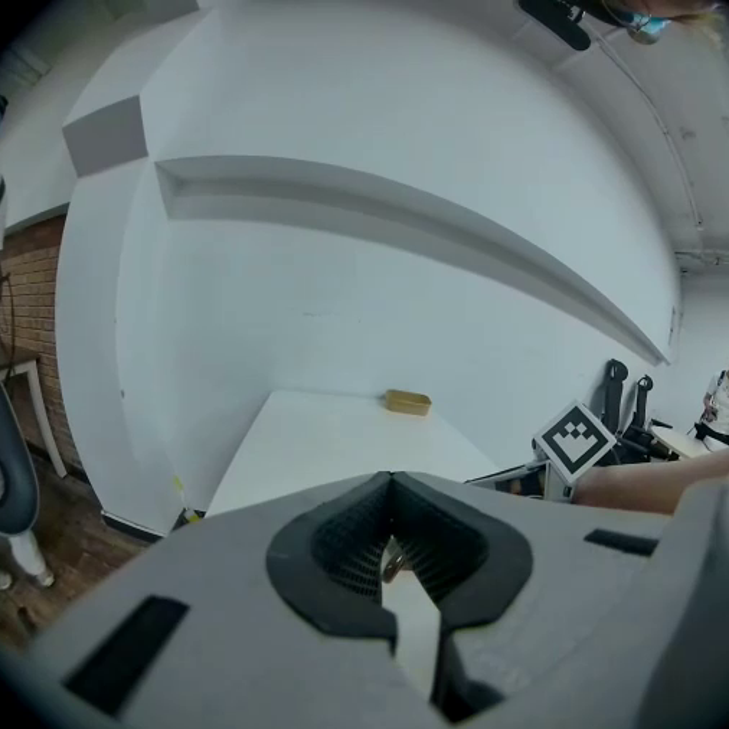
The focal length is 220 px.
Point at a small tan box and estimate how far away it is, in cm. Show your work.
Location: (409, 404)
Opposite edges: (386, 399), (430, 406)
Size in the image = √((430 − 386)² + (406 − 399)²) = 45 px
Real size ≈ 16.1 cm
Depth = focal length × real size / size in the image = 220 × 16.1 / 45 = 78.7 cm
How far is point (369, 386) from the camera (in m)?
0.840
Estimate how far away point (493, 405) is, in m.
1.035
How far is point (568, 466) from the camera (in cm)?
17.0
